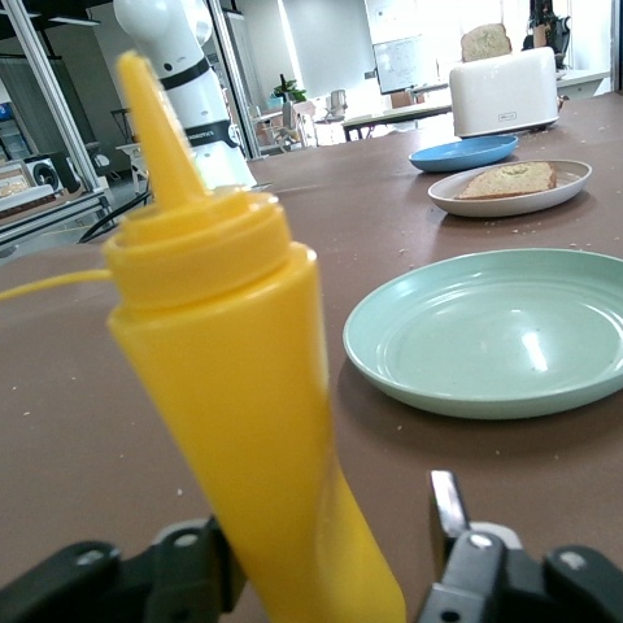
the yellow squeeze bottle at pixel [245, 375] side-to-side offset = Left 11 mm
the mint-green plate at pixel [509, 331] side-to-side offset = Right 94 mm
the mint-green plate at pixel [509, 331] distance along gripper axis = 168 mm
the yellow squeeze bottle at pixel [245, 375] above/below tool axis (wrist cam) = Up 60 mm
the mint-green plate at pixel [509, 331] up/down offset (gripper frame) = Up 29 mm
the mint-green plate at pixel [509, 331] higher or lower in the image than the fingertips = Higher
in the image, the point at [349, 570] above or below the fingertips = Below
